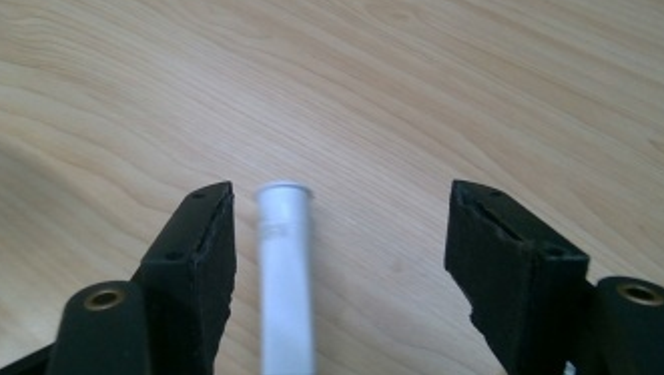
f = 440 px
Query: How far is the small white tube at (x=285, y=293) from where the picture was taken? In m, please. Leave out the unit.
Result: 0.169
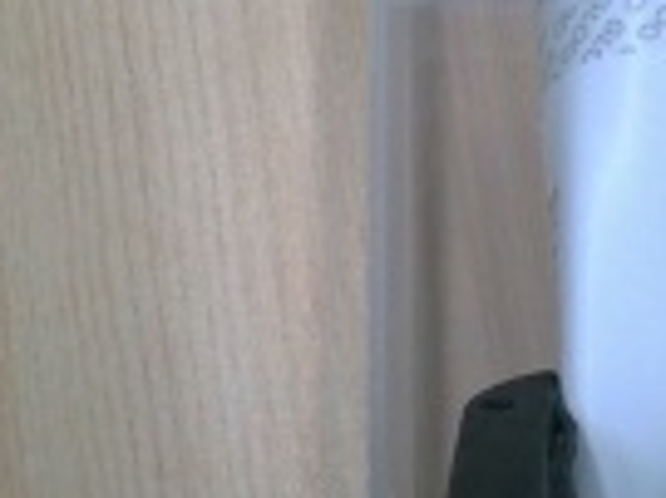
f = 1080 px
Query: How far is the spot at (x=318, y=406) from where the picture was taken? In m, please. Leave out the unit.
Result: 0.142
